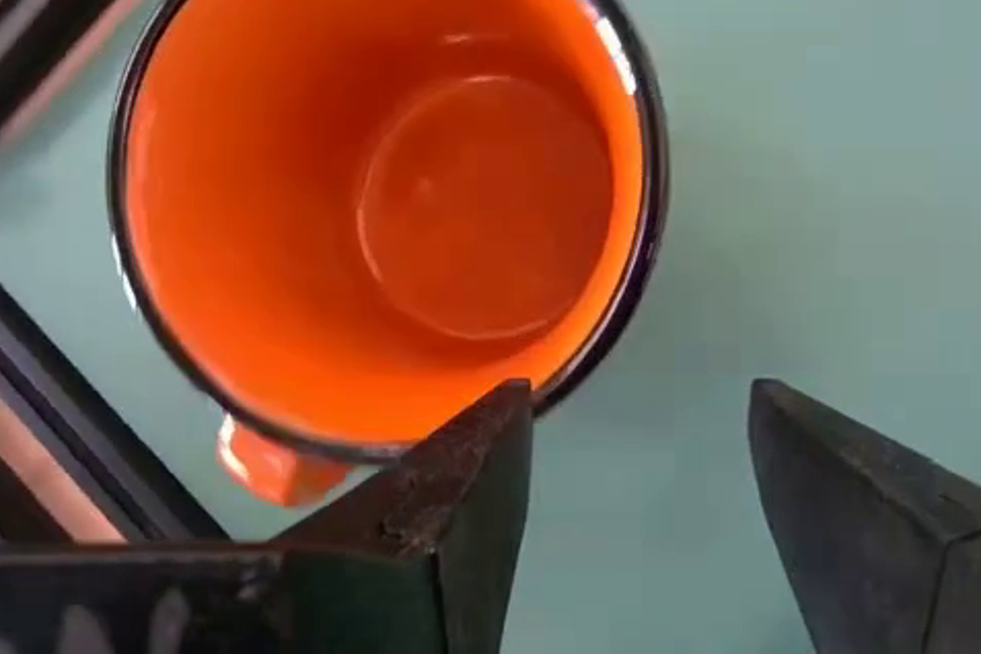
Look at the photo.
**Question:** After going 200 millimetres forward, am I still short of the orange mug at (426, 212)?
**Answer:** no

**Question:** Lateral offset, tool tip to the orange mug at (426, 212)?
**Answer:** Looks like 0.052 metres to the left.

